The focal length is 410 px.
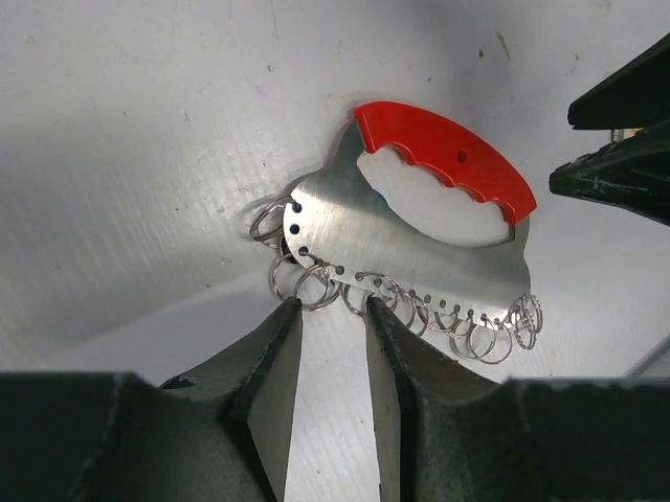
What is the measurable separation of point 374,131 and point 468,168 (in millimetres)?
56

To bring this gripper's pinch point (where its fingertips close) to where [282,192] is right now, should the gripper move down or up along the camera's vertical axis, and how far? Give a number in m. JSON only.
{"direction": "up", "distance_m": 0.043}

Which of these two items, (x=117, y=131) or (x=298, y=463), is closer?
(x=117, y=131)

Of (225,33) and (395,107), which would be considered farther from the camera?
(395,107)

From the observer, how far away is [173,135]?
0.148 m

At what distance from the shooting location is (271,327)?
109mm

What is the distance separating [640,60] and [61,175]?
220 millimetres

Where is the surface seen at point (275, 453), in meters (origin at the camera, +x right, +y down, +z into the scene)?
(-0.012, 0.041, 0.085)

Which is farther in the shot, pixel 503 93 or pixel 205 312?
pixel 503 93

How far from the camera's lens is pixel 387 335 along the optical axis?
10.3 cm

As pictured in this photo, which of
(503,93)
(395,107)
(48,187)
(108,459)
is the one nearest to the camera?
(108,459)

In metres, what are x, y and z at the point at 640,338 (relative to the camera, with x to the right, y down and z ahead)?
(0.216, 0.059, 0.288)

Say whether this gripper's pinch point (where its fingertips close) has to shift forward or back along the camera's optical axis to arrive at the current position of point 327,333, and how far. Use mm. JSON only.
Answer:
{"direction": "forward", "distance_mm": 33}

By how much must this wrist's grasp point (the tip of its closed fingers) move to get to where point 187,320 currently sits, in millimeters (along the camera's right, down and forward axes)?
(-57, 7, 7)

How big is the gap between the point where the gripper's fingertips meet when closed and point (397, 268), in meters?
0.055

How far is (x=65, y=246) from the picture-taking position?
0.137 metres

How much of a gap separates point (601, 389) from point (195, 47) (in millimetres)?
162

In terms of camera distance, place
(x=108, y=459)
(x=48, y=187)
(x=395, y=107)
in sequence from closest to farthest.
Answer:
(x=108, y=459)
(x=48, y=187)
(x=395, y=107)

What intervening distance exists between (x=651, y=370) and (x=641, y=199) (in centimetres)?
20.8

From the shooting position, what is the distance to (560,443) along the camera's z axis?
1.20 inches

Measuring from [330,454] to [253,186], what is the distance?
0.126m

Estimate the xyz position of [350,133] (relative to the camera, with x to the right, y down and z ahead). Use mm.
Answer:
(6, -52, 176)

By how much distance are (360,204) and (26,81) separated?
0.125 m

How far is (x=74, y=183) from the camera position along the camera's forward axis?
137 millimetres

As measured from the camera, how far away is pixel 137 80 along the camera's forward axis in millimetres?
142

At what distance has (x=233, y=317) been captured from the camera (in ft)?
0.539

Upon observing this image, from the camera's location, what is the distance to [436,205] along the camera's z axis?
0.661 ft
